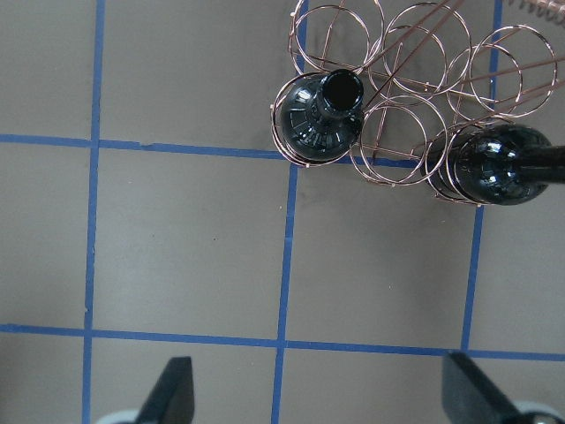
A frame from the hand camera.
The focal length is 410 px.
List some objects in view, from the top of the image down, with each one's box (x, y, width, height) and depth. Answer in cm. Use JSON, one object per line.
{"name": "dark glass bottle", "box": [281, 70, 83, 93], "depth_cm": 30.7}
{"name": "dark glass bottle", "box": [430, 125, 135, 80], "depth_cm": 33.7}

